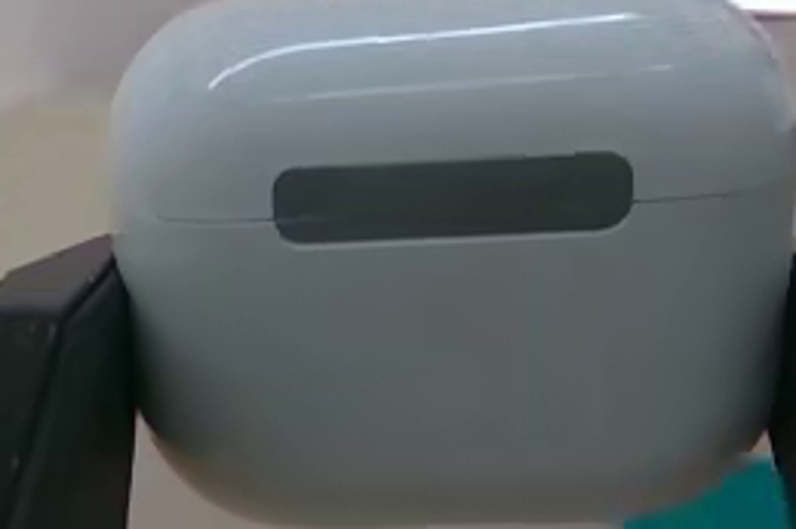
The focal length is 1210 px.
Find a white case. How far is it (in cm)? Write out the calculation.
Position in the image: (456, 229)
Edges: (119, 257), (789, 241)
Span in the image = sqrt((789 - 119)**2 + (257 - 241)**2) = 670 px
Real span ~ 4.9 cm
Distance from the camera = focal length * real span / span in the image = 1210 * 4.9 / 670 = 8.8 cm
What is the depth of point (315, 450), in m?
0.092
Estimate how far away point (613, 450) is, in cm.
9.0
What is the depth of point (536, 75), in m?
0.083
